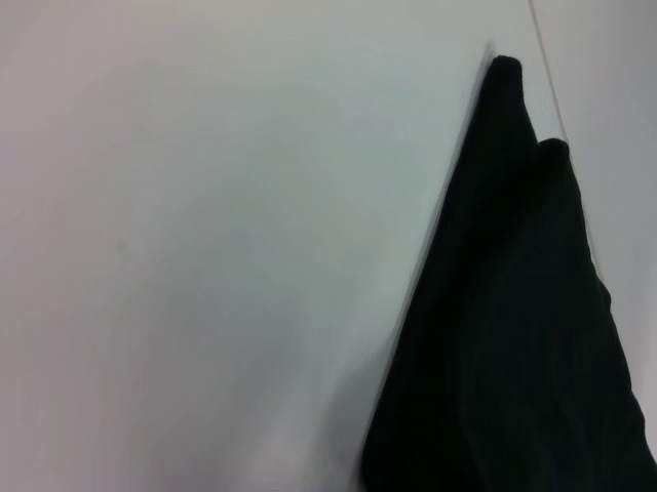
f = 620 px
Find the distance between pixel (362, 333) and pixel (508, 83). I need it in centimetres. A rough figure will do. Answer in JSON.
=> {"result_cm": 14}
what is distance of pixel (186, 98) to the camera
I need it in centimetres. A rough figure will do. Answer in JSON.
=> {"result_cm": 13}
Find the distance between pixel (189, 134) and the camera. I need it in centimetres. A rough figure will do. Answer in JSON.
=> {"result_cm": 13}
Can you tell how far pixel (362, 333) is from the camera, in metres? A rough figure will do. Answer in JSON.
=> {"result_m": 0.19}
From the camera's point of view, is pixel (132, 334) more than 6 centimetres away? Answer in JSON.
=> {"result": true}
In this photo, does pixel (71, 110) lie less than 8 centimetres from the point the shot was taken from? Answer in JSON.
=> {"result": false}
